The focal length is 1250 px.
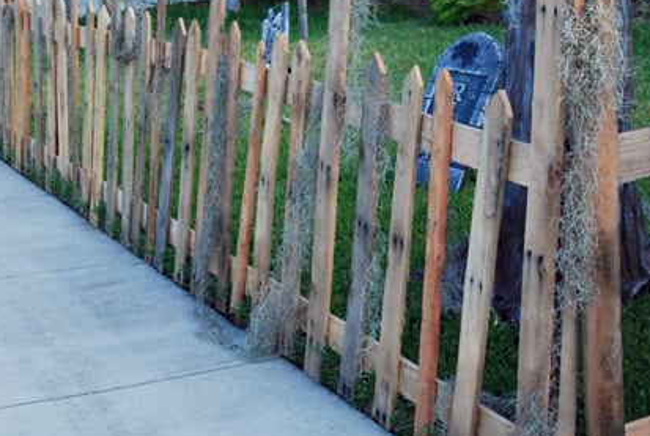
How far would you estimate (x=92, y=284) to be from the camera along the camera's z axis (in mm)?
5821

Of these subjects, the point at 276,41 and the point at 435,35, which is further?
the point at 435,35

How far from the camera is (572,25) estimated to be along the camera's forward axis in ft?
11.0

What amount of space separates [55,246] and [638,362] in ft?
10.2

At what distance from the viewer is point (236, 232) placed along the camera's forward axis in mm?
6501

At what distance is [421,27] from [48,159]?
7265mm

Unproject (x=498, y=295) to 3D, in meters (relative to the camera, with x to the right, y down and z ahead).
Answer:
(0.70, 0.31, 5.10)

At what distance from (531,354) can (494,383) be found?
1.00 m

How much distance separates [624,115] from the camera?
4794 millimetres

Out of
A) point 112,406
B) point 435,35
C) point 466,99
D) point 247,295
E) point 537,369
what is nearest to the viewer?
point 537,369

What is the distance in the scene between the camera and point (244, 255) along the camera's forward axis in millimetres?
5190

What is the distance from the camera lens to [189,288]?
5681 mm

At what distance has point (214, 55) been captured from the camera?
17.4 feet

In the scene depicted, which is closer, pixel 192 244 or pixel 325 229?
pixel 325 229

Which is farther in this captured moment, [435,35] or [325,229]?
[435,35]

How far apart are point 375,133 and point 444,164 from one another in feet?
1.40

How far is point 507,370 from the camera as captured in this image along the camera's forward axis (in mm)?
4624

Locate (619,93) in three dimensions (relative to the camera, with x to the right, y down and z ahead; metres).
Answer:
(0.83, -0.35, 3.54)

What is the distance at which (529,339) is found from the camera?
3.55 meters

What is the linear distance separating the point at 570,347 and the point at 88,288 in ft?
9.44

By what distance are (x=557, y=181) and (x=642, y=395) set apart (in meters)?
1.28

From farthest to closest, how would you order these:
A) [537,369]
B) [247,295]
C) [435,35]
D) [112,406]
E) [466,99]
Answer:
1. [435,35]
2. [466,99]
3. [247,295]
4. [112,406]
5. [537,369]

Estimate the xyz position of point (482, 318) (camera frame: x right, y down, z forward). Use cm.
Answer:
(47, 30, 372)
